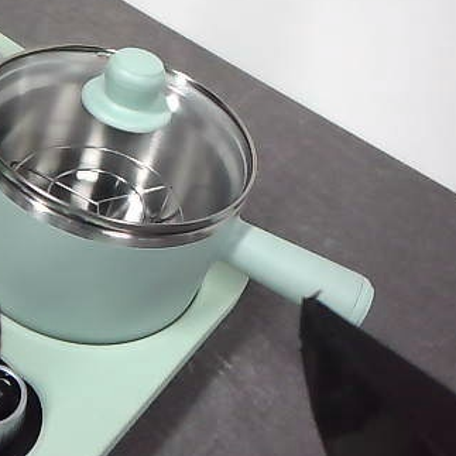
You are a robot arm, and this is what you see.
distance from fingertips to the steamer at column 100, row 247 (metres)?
0.174
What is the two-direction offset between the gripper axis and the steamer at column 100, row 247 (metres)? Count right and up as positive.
(-0.023, -0.069)
